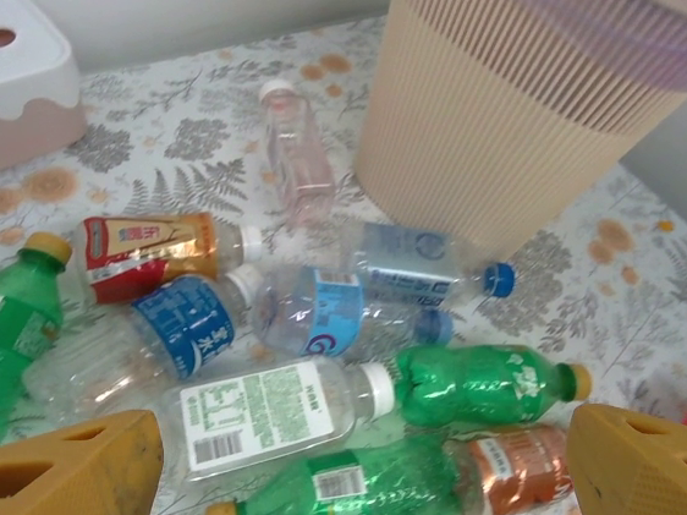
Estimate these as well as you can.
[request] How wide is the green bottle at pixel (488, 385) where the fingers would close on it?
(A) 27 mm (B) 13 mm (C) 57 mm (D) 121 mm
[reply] C
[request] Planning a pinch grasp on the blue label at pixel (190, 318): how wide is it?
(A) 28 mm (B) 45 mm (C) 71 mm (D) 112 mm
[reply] B
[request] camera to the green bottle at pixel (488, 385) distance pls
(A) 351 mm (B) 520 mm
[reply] A
